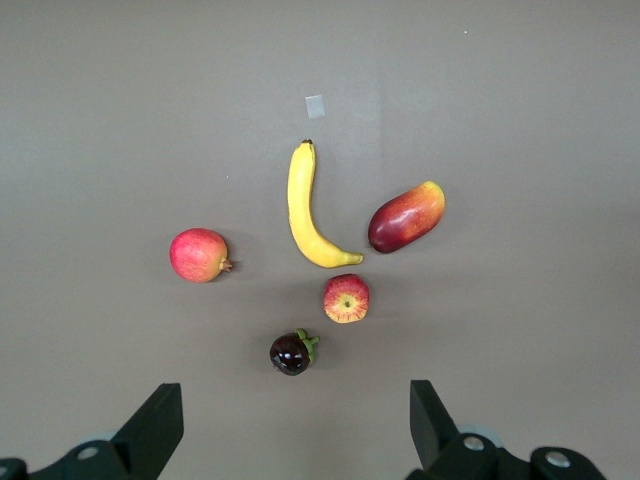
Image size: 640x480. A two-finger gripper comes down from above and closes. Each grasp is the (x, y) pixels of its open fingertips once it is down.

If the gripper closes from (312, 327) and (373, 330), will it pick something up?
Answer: No

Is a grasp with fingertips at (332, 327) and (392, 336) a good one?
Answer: No

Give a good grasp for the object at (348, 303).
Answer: [[317, 297], [375, 294]]

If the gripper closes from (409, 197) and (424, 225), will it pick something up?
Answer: No

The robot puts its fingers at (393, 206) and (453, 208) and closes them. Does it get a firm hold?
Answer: No

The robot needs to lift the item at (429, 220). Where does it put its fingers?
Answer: [[390, 191], [420, 243]]

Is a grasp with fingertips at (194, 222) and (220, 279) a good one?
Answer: Yes

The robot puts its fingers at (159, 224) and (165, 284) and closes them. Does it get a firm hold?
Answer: No

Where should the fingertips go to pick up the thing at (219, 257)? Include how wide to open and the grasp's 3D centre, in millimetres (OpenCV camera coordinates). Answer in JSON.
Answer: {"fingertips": [[186, 225], [215, 282]], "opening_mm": 90, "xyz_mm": [-173, 14, 550]}

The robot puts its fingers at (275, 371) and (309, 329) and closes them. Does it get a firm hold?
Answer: Yes

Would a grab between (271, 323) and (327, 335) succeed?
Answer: No

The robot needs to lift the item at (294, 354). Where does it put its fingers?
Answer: [[265, 342], [320, 358]]

